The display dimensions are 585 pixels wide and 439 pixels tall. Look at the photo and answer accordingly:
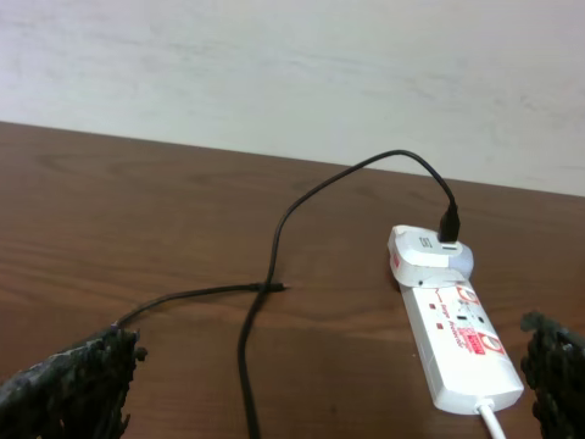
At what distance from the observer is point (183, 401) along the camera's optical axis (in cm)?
25.8

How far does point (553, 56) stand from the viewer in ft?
1.625

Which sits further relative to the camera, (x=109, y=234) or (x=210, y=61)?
(x=210, y=61)

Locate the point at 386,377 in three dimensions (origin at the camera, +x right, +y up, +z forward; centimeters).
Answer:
(6.9, -11.5, 28.3)

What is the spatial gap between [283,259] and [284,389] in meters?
0.144

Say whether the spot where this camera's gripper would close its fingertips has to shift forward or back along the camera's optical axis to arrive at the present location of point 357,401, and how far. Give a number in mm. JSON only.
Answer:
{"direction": "forward", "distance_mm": 170}

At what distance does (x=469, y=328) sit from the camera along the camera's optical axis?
0.962ft

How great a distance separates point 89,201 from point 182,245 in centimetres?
13.3

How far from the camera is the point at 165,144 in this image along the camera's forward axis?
1.953 feet

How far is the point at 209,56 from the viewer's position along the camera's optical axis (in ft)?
1.764

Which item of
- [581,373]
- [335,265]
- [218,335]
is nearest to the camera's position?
[581,373]

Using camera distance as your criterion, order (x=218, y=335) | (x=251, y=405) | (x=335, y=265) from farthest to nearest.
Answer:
(x=335, y=265) → (x=218, y=335) → (x=251, y=405)

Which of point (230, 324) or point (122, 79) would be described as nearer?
point (230, 324)

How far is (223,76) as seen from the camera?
1.800 ft

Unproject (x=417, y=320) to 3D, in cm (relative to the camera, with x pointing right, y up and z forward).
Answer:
(10.1, -8.1, 31.3)

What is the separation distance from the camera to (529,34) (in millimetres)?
485

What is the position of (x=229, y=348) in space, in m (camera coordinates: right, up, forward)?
(-0.046, -0.095, 0.296)

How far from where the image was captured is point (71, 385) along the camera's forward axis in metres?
0.075

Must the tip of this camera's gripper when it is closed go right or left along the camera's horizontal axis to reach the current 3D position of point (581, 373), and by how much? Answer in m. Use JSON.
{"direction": "right", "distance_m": 0.049}

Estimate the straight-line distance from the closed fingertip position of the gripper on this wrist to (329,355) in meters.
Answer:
0.214

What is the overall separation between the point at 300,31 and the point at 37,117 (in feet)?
1.331

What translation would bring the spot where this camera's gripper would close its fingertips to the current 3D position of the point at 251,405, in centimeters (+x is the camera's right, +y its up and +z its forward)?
(-3.3, -8.5, 16.2)

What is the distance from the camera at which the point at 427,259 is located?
12.58 inches

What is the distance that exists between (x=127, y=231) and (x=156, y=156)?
0.597ft

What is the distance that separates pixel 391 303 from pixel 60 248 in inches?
12.10

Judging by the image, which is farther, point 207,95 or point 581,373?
point 207,95

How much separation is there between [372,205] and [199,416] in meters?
0.329
